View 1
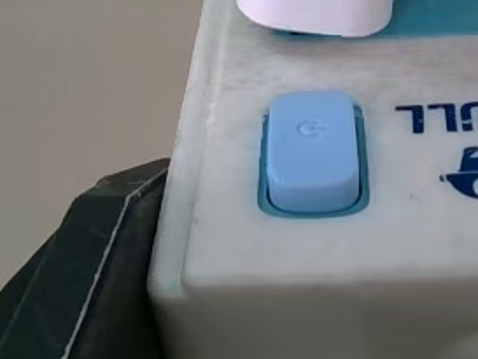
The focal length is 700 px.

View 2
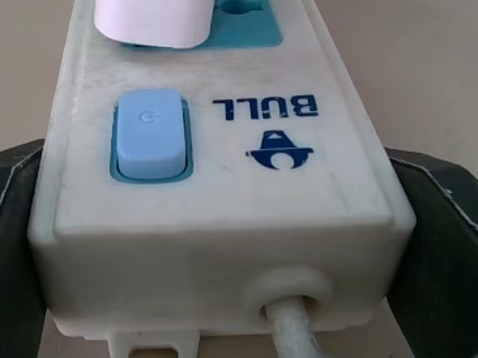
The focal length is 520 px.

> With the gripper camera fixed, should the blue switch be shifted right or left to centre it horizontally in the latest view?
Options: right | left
right
